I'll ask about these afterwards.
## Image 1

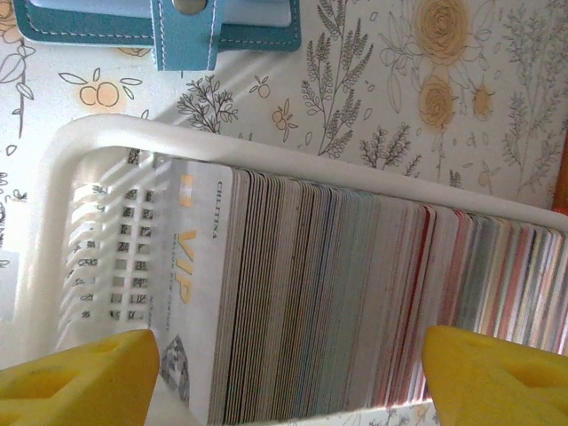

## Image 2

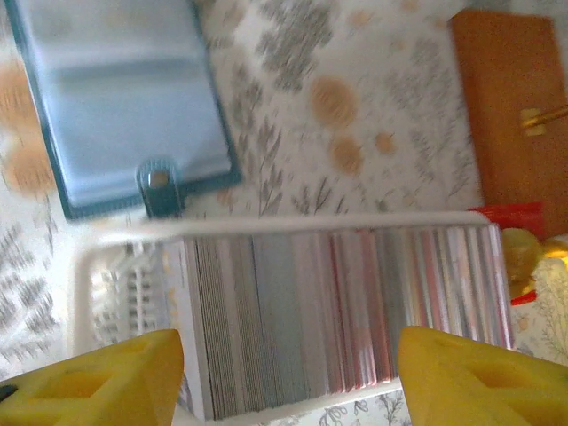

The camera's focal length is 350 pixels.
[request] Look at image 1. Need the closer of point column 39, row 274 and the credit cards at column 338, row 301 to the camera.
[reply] point column 39, row 274
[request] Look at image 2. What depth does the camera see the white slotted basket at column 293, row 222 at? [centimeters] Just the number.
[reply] 19.6
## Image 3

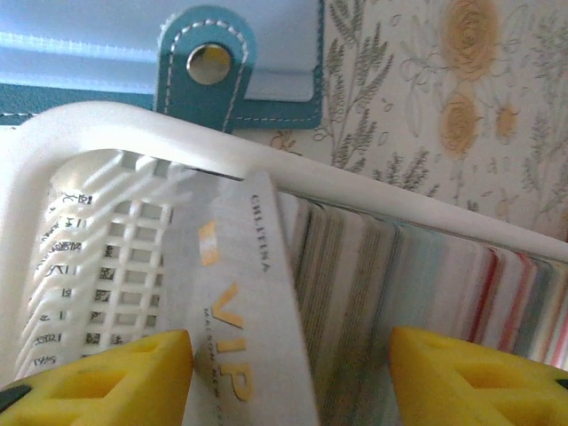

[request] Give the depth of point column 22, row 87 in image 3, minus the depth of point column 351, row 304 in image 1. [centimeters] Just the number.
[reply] -3.7
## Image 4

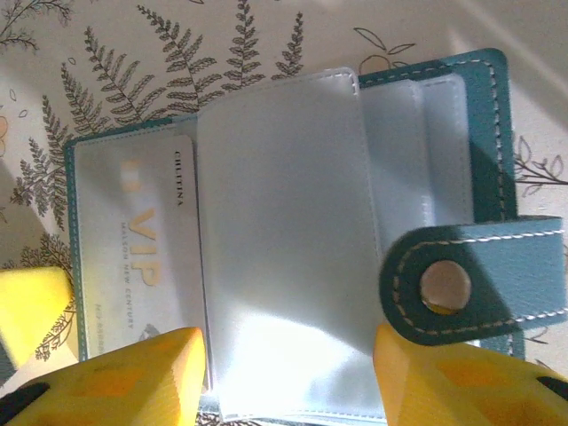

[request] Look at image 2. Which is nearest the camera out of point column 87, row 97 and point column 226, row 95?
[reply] point column 87, row 97
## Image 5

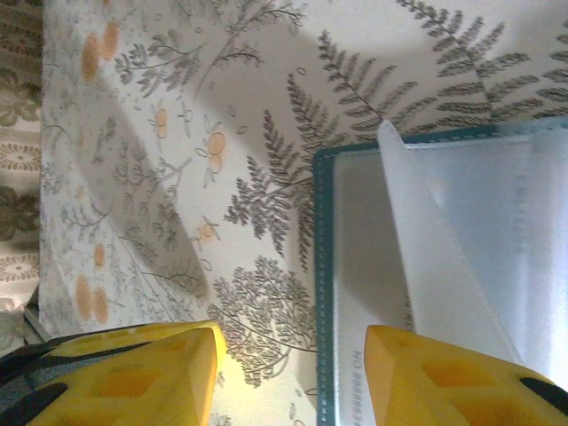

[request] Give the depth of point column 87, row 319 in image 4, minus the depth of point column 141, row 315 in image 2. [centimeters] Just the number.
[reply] -6.6
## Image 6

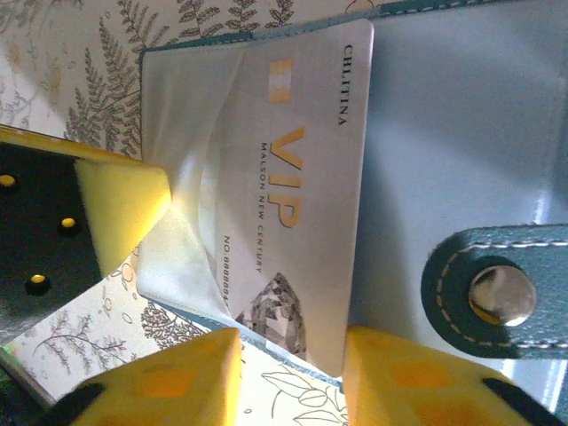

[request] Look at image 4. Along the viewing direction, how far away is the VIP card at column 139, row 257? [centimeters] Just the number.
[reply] 12.3
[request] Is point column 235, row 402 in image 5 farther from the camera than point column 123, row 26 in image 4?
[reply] Yes
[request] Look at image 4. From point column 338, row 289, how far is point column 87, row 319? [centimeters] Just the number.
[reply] 10.4
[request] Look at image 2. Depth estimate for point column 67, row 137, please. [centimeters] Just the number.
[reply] 19.2
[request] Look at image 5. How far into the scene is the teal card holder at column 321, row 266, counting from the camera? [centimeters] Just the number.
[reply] 12.7
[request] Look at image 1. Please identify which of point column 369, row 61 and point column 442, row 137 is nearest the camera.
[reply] point column 369, row 61
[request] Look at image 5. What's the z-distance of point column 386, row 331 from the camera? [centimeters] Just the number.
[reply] 8.5
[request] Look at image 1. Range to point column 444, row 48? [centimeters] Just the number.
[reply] 19.4
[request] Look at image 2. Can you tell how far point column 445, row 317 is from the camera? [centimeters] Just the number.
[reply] 20.8
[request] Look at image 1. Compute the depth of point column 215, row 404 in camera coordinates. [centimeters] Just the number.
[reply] 10.8
